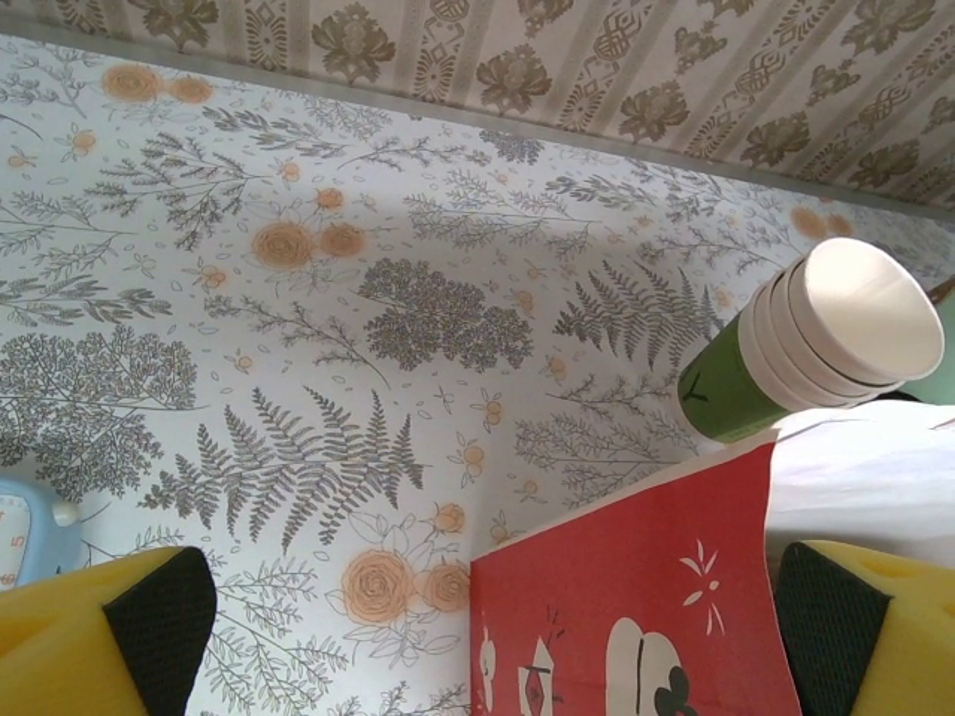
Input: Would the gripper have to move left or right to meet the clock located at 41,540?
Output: Left.
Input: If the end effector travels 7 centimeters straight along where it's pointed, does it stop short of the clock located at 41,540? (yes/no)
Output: Yes.
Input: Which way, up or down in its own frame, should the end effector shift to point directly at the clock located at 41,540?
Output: Down.
